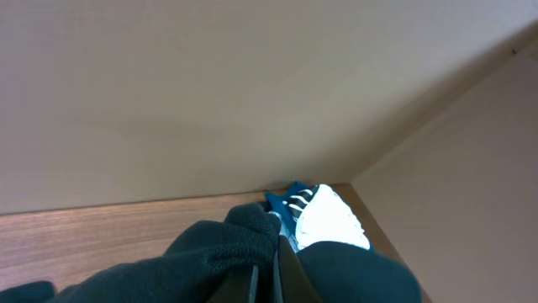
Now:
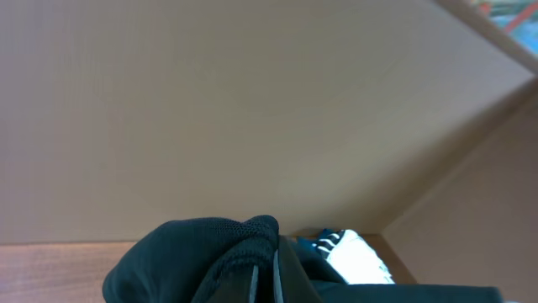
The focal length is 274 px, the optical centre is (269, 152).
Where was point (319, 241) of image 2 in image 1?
[290, 197]
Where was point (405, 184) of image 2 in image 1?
[385, 134]
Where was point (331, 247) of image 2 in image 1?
[304, 205]
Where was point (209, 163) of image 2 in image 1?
[148, 110]
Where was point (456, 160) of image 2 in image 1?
[441, 107]
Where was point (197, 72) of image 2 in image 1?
out of view
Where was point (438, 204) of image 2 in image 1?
[414, 155]
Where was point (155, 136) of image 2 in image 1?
[49, 68]
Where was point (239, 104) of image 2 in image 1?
[188, 19]
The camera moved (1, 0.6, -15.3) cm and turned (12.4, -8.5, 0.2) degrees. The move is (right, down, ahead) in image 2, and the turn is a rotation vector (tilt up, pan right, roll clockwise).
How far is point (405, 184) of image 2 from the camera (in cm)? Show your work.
Same point in image 1: (385, 134)
Lens distortion: small
With the camera's turn undone = (385, 134) rotated by (-12.4, 8.5, -0.2) degrees = (438, 194)
Disparity in x = 438 − 405 = 33 px
Pixels from centre = 438 − 269 = 169 px
Depth = (focal length × move right − pixels from centre × move ahead) ÷ disparity = (274 × 1 − 169 × (-15.3)) ÷ 33 = (274 − (-2585.7)) ÷ 33 = 2859.7 ÷ 33 = 86.7 cm
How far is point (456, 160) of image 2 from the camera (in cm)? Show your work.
Same point in image 1: (441, 107)
Lens distortion: small
With the camera's turn undone = (441, 107) rotated by (-12.4, 8.5, -0.2) degrees = (501, 164)
Disparity in x = 501 − 456 = 45 px
Pixels from centre = 501 − 269 = 232 px
Depth = (focal length × move right − pixels from centre × move ahead) ÷ disparity = (274 × 1 − 232 × (-15.3)) ÷ 45 = (274 − (-3549.6)) ÷ 45 = 3823.6 ÷ 45 = 85.0 cm
